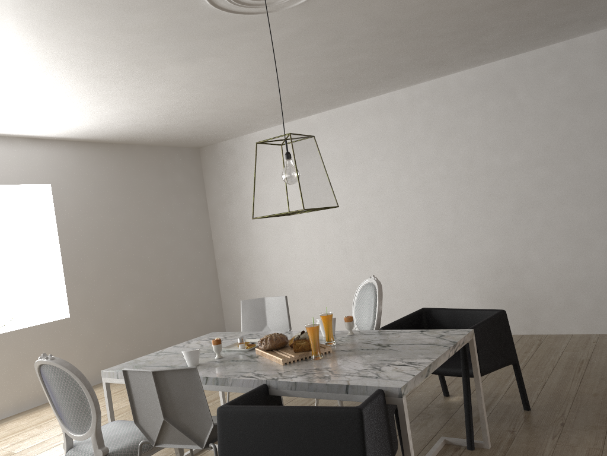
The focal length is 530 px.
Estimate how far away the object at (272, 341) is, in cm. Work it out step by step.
Opposite edges: (257, 344), (288, 339)
True span ≈ 15.9 cm
Span in pixels = sqrt((288 - 257)^2 + (344 - 339)^2) = 31 px
Depth = focal length * true span / span in pixels = 530 * 15.9 / 31 = 271.8 cm
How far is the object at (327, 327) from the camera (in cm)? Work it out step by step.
Opposite edges: (326, 309), (332, 345)
True span ≈ 18.8 cm
Span in pixels = sqrt((332 - 326)^2 + (345 - 309)^2) = 36 px
Depth = focal length * true span / span in pixels = 530 * 18.8 / 36 = 276.8 cm
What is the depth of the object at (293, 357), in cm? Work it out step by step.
Opposite edges: (256, 353), (331, 347)
True span ≈ 37.8 cm
Span in pixels = sqrt((331 - 256)^2 + (353 - 347)^2) = 75 px
Depth = focal length * true span / span in pixels = 530 * 37.8 / 75 = 267.1 cm
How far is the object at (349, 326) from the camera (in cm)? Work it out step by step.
Opposite edges: (348, 315), (350, 335)
True span ≈ 10.5 cm
Span in pixels = sqrt((350 - 348)^2 + (335 - 315)^2) = 20 px
Depth = focal length * true span / span in pixels = 530 * 10.5 / 20 = 278.2 cm
